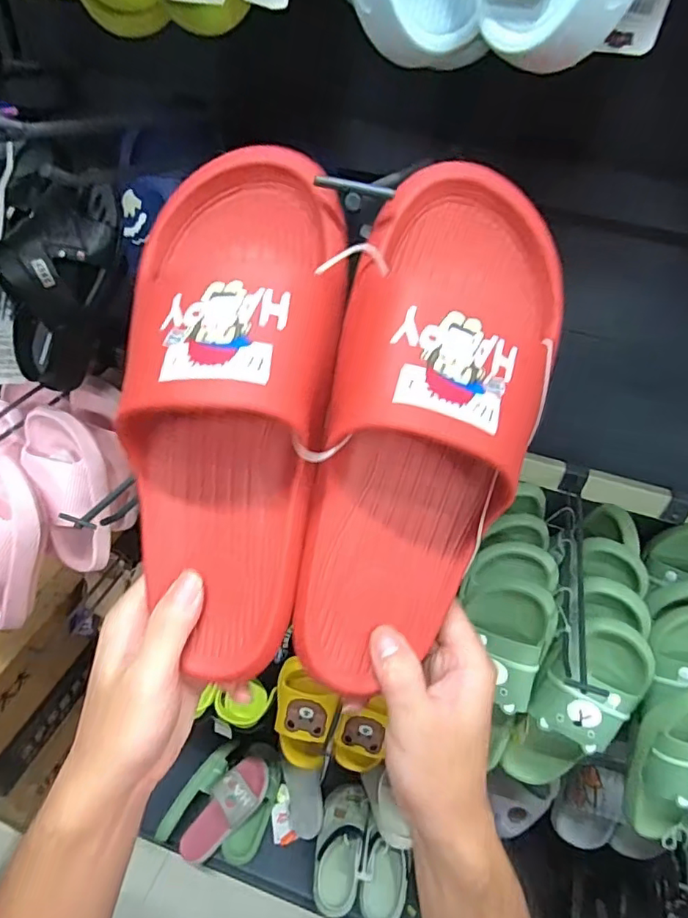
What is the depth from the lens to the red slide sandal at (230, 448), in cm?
26.6
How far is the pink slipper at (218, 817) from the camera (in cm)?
126.7
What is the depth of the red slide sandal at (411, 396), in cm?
26.9
